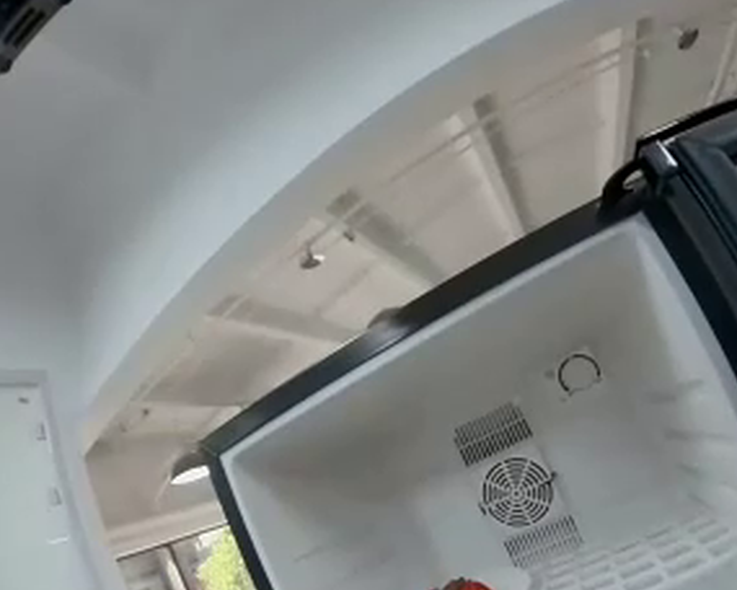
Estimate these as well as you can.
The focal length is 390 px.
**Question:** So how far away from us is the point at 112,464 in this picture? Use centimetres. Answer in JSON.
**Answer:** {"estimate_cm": 376}

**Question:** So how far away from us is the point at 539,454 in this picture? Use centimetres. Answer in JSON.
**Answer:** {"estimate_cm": 37}

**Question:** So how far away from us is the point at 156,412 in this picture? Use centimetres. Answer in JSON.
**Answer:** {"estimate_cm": 430}

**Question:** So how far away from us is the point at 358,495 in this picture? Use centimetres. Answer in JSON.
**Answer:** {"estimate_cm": 42}

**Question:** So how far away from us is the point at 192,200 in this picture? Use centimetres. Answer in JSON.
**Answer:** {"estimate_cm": 163}

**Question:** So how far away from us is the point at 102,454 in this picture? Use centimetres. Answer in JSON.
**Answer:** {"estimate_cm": 375}

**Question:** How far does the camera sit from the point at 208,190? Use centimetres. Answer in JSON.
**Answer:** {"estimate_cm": 159}

